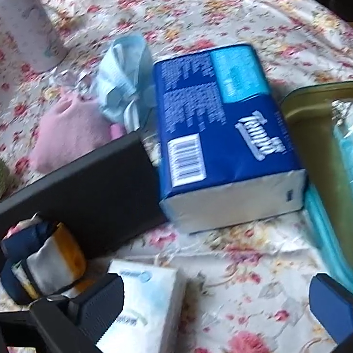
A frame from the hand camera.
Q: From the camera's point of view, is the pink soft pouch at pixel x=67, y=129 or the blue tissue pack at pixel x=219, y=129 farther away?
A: It's the pink soft pouch.
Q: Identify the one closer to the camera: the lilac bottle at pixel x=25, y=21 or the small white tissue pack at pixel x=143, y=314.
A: The small white tissue pack is in front.
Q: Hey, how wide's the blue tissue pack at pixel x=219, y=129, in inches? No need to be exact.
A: Roughly 4 inches.
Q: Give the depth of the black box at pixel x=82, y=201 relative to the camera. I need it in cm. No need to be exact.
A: Close to 26 centimetres.
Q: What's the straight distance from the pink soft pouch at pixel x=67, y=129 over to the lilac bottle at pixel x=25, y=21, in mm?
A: 247 millimetres
